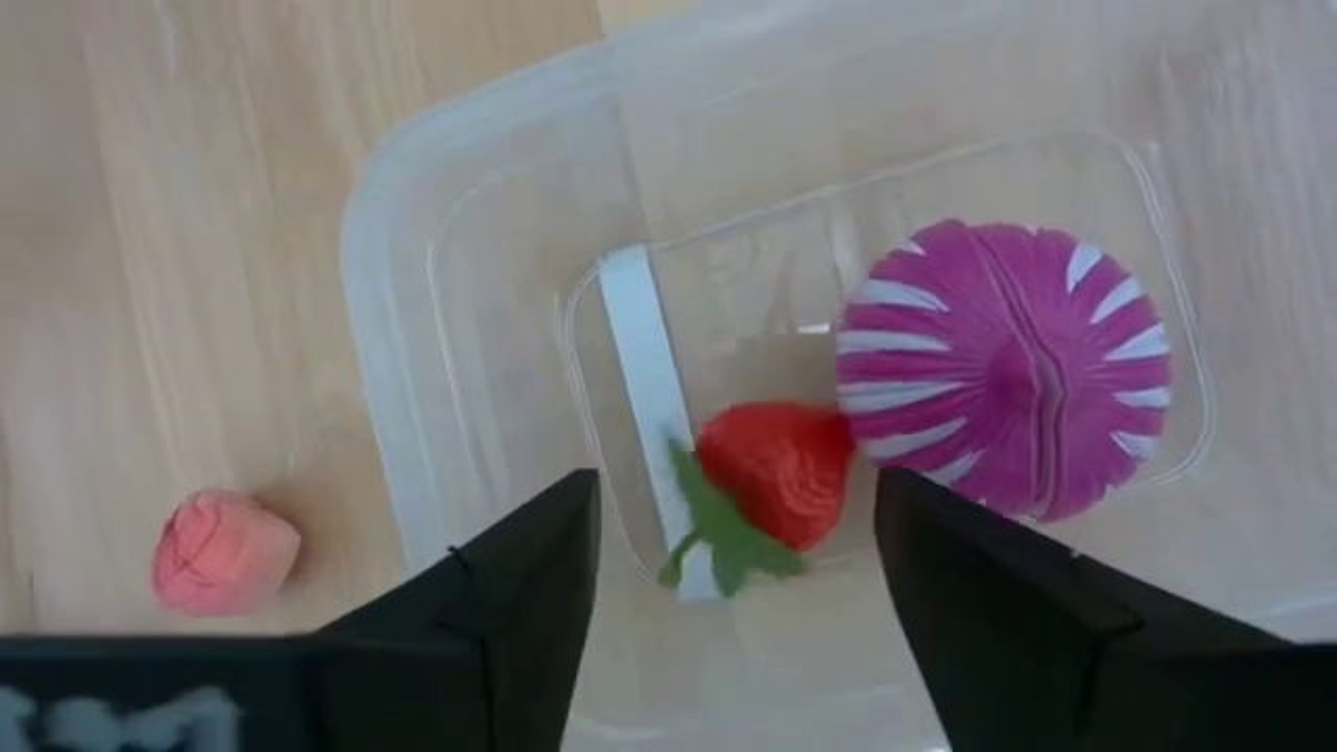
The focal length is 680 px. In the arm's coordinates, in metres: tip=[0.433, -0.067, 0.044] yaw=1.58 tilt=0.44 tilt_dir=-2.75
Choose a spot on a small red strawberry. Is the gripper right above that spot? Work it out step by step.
Small red strawberry: at (771, 471)
Where the gripper would land: (743, 481)
Gap right in the picture ≈ 0.005 m
Gap up in the picture ≈ 0.002 m
Picture right, in the arm's axes = (cos(yaw), sin(yaw)) = (cos(1.58), sin(1.58)) = (-0.009, 1.000)
Picture up, in the arm's axes = (-sin(yaw), cos(yaw)) = (-1.000, -0.009)
Move = gap right × picture right + gap up × picture up = 0.005 × (-0.009, 1.000) + 0.002 × (-1.000, -0.009) = (-0.002, 0.005) m
New position = tip + move = (0.433, -0.067) + (-0.002, 0.005) = (0.431, -0.062) m
Length of the move = √((-0.002)² + 0.005²) = 0.005 m
Lined up (within 0.02 m)? 0.005 < 0.02, so yes
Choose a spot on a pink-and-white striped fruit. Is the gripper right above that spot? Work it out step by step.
Pink-and-white striped fruit: at (1014, 366)
Where the gripper would land: (743, 481)
Gap right in the picture ≈ 0.044 m
Gap up in the picture ≈ 0.021 m
Picture right, in the arm's axes = (cos(yaw), sin(yaw)) = (cos(1.58), sin(1.58)) = (-0.009, 1.000)
Picture up, in the arm's axes = (-sin(yaw), cos(yaw)) = (-1.000, -0.009)
Move = gap right × picture right + gap up × picture up = 0.044 × (-0.009, 1.000) + 0.021 × (-1.000, -0.009) = (-0.021, 0.044) m
New position = tip + move = (0.433, -0.067) + (-0.021, 0.044) = (0.412, -0.023) m
Length of the move = √((-0.021)² + 0.044²) = 0.049 m
Lined up (within 0.02 m)? 0.049 ≥ 0.02, so no
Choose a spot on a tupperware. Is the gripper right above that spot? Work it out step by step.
Tupperware: at (450, 314)
Where the gripper would land: (743, 481)
Gap right in the picture ≈ -0.075 m
Gap up in the picture ≈ 0.037 m
Picture right, in the arm's axes = (cos(yaw), sin(yaw)) = (cos(1.58), sin(1.58)) = (-0.009, 1.000)
Picture up, in the arm's axes = (-sin(yaw), cos(yaw)) = (-1.000, -0.009)
Move = gap right × picture right + gap up × picture up = -0.075 × (-0.009, 1.000) + 0.037 × (-1.000, -0.009) = (-0.036, -0.075) m
New position = tip + move = (0.433, -0.067) + (-0.036, -0.075) = (0.397, -0.142) m
Length of the move = √((-0.036)² + (-0.075)²) = 0.083 m
Lined up (within 0.02 m)? 0.083 ≥ 0.02, so no
